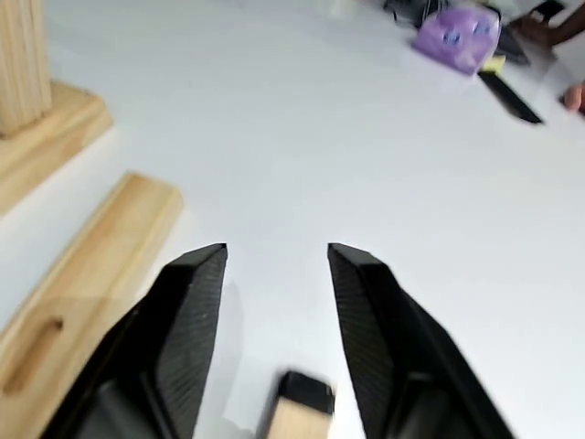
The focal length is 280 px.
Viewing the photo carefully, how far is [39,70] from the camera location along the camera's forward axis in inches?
6.23

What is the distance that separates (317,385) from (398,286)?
3.38 inches

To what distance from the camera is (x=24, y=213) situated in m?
0.159

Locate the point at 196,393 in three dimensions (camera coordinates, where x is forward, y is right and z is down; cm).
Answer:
(7.2, -2.3, 4.1)

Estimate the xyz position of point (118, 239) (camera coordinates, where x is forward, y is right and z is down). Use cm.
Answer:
(14.6, -8.7, 0.2)

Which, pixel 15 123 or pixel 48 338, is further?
pixel 15 123

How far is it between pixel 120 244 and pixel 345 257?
120mm

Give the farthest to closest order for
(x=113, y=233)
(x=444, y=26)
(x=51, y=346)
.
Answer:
(x=444, y=26), (x=113, y=233), (x=51, y=346)

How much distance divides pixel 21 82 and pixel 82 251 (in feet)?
0.344

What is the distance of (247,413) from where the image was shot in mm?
123

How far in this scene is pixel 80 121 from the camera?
19.2 cm

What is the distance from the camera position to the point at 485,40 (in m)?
0.427

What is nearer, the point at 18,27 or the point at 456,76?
the point at 18,27

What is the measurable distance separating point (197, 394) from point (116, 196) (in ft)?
0.430

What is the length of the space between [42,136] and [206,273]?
170 mm

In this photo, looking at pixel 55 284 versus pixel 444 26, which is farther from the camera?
pixel 444 26

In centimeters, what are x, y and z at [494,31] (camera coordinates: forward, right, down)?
(42.4, 32.6, -31.5)

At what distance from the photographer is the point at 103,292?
0.131m

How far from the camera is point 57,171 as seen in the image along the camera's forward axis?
0.183 meters

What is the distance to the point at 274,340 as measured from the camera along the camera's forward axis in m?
0.145

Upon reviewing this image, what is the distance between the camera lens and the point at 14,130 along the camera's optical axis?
0.163 meters

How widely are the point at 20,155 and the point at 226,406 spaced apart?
0.587 ft

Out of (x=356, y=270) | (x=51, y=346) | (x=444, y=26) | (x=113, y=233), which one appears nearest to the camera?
(x=356, y=270)
